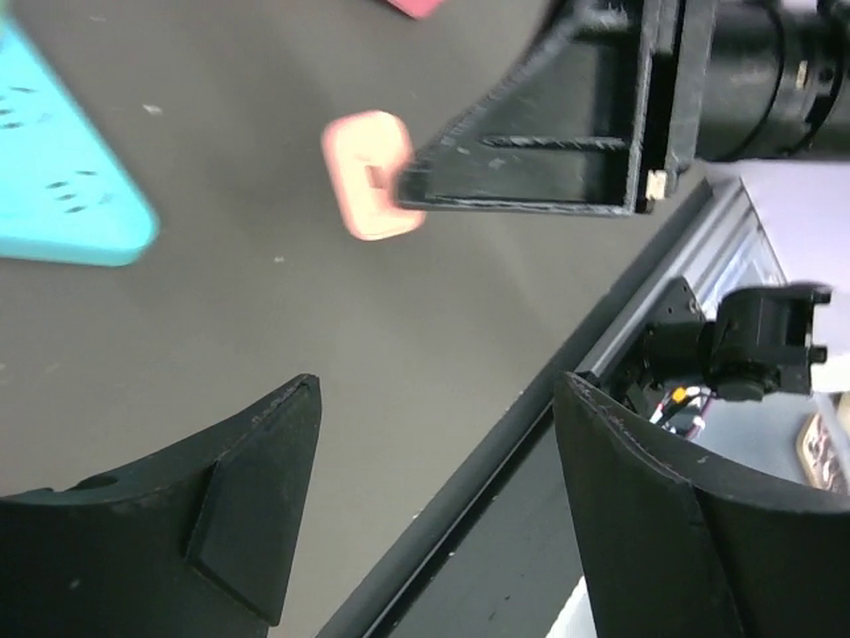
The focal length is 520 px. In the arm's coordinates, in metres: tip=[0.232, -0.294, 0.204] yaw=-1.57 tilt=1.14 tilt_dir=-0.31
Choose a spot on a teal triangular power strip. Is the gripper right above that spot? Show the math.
Teal triangular power strip: at (72, 206)
Where the gripper would land: (259, 399)
Offset right in the picture ≈ -0.100 m
Offset up in the picture ≈ 0.084 m
Picture right, in the arm's axes = (cos(yaw), sin(yaw)) = (cos(-1.57), sin(-1.57)) = (0.001, -1.000)
Picture up, in the arm's axes = (-sin(yaw), cos(yaw)) = (1.000, 0.001)
Move = offset right × picture right + offset up × picture up = -0.100 × (0.001, -1.000) + 0.084 × (1.000, 0.001) = (0.084, 0.100) m
Goal = tip + move = (0.232, -0.294) + (0.084, 0.100) = (0.316, -0.194) m
Distance to move = √(0.084² + 0.100²) = 0.131 m
Lined up (within 0.02 m)? 0.131 ≥ 0.02, so no
